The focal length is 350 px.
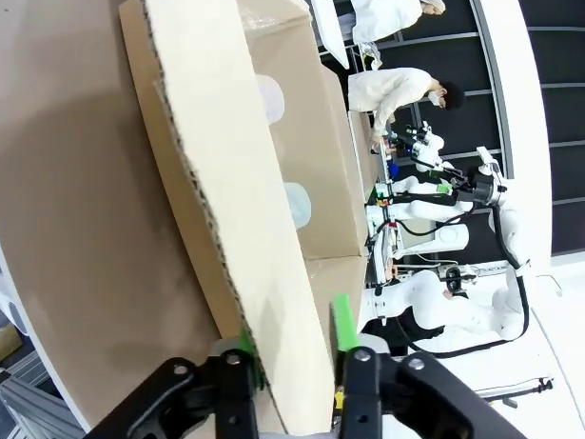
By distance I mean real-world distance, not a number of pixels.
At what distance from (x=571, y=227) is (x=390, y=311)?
16.560 ft

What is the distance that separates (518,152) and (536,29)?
74.32 inches

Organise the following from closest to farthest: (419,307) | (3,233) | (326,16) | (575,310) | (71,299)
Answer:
(3,233) → (71,299) → (419,307) → (326,16) → (575,310)

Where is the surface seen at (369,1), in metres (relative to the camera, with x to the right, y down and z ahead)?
(0.682, -1.942, 2.596)

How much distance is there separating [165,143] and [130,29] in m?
0.097

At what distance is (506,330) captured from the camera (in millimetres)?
995

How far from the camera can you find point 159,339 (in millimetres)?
230

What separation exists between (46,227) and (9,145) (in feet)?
0.167

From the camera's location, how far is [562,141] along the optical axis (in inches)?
151.61

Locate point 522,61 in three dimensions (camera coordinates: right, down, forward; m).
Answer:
(3.172, -2.191, 3.653)

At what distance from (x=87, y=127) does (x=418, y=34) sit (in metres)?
5.054

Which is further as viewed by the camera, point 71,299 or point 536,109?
point 536,109

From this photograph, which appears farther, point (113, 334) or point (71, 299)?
point (113, 334)

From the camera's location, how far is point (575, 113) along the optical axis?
365.1 cm

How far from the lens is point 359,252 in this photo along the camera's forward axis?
537mm

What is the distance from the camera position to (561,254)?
4.330 meters

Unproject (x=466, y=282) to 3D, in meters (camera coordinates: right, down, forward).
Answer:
(1.174, 0.422, 2.100)

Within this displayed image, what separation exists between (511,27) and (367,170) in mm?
3518

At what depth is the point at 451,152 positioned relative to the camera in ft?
15.000

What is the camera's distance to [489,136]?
4.318 m

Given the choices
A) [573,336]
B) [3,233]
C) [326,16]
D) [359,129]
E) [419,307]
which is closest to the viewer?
[3,233]

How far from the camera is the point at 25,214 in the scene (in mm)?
146

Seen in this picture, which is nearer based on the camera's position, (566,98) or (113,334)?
(113,334)
